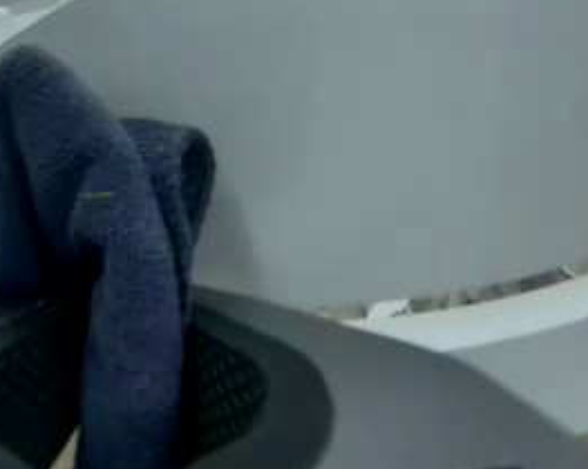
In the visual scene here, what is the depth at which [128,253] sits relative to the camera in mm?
60

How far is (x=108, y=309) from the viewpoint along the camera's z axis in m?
0.06

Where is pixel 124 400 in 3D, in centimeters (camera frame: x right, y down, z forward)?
(-3.2, 3.8, 6.8)

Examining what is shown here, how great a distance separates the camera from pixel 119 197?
58 millimetres

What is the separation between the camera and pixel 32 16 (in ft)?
5.12

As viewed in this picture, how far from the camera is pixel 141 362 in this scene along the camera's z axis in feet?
0.22

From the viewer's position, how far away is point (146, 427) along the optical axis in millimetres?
73

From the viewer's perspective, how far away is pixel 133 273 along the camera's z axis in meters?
0.06

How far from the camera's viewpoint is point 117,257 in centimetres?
6.0

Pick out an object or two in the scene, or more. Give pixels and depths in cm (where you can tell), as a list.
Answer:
- cloth (88, 222): 5.7 cm
- white back panel (504, 63)

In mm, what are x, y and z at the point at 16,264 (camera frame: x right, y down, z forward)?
(-55, 10, 57)
